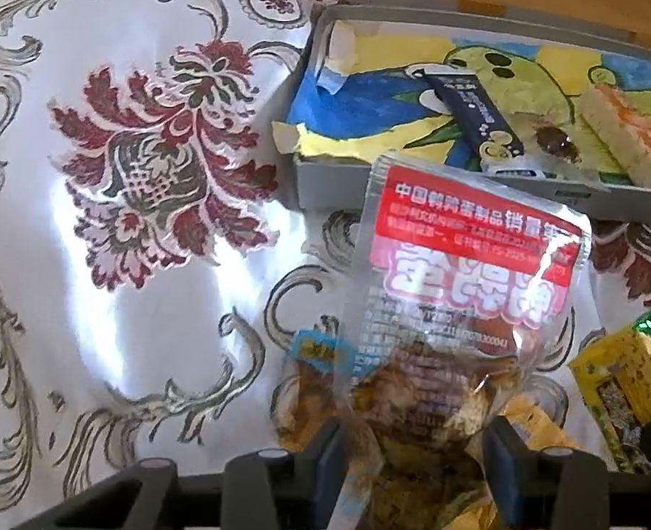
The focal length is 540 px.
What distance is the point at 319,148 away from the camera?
0.32 meters

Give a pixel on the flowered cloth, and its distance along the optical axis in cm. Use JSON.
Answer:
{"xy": [47, 232], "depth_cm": 25.9}

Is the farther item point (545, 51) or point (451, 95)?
point (545, 51)

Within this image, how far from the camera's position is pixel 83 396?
0.718 feet

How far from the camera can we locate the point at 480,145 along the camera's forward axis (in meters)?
0.35

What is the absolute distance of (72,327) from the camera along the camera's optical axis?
23.9 centimetres

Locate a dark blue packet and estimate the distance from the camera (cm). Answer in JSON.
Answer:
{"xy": [475, 111], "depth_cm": 37.7}

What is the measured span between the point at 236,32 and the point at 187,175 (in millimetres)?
130

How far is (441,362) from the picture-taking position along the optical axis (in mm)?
124

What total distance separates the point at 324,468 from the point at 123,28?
347mm

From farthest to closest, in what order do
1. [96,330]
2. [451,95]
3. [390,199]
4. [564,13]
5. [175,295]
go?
1. [564,13]
2. [451,95]
3. [175,295]
4. [96,330]
5. [390,199]

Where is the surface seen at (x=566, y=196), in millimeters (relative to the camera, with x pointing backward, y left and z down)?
(-298, -142, -43)

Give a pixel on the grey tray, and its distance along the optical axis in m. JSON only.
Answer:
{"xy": [329, 185], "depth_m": 0.312}

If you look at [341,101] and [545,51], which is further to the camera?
[545,51]

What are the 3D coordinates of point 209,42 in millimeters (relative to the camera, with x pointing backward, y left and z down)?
(-358, 87, -158)

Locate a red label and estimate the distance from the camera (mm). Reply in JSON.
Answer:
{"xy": [468, 260], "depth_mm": 127}

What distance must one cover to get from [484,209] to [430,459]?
6.4 centimetres

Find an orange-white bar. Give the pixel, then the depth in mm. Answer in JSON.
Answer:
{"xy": [635, 135], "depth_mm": 334}

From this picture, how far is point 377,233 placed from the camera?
0.408 ft

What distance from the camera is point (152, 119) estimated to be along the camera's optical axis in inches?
12.91

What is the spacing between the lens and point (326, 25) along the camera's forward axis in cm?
44.9

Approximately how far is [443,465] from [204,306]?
0.18 m
